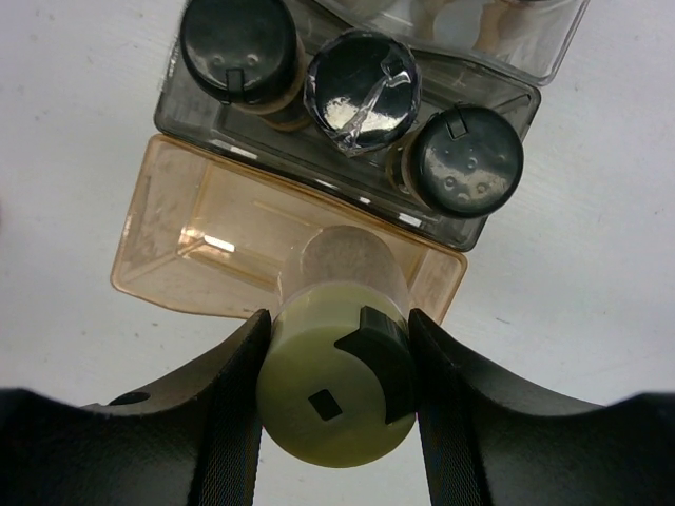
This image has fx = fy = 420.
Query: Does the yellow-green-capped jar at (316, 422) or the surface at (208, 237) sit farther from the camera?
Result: The surface at (208, 237).
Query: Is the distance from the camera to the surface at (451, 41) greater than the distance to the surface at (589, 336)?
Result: No.
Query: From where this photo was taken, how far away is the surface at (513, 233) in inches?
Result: Approx. 10.2 in.
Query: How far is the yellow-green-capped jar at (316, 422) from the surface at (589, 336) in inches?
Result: Approx. 9.4 in.
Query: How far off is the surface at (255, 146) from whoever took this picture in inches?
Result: Approx. 9.8 in.
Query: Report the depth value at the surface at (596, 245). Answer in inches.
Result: Approx. 10.2 in.
